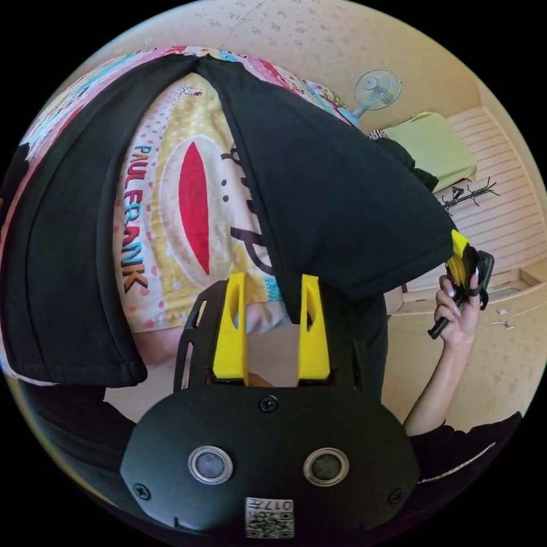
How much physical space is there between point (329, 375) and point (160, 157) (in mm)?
278

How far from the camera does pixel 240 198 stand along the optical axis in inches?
7.18

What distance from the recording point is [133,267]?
0.11 metres

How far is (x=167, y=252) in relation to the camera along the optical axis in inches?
5.25

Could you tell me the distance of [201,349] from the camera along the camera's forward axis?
0.07m

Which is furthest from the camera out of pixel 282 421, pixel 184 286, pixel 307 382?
pixel 184 286

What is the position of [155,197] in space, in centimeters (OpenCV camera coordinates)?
(-13.2, -9.0, 13.3)

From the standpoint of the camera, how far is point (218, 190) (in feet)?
0.57

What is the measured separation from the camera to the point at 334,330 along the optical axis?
8.1cm

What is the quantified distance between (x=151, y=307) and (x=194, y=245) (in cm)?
7.4

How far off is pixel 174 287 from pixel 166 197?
0.10 meters

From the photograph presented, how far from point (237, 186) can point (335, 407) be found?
22.6cm

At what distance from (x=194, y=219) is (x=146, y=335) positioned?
0.419 feet

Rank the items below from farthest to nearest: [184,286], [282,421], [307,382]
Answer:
1. [184,286]
2. [307,382]
3. [282,421]

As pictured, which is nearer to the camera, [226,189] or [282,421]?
[282,421]

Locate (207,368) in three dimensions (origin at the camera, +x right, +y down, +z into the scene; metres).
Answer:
(-0.031, 0.040, 0.063)

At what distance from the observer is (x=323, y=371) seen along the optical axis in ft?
0.21

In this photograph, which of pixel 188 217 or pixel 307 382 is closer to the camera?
pixel 307 382

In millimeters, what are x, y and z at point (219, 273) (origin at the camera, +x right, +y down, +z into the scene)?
(-58, -6, 159)

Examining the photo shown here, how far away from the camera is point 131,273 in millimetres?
113

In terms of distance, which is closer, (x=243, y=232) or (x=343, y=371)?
(x=343, y=371)

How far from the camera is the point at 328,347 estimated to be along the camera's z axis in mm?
73

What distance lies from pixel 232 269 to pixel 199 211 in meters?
0.07
